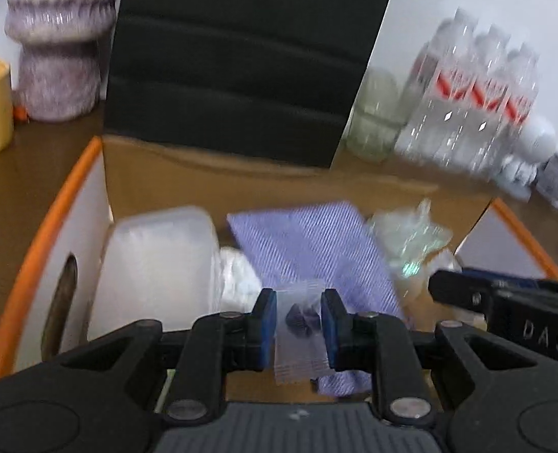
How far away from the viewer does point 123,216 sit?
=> 26.7 centimetres
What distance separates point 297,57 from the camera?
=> 34.9 centimetres
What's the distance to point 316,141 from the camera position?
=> 40.7 centimetres
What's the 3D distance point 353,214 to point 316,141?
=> 15.6 centimetres
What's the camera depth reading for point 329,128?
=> 39.9 centimetres
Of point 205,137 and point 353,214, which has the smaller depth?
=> point 353,214
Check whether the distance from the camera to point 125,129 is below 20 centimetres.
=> nope
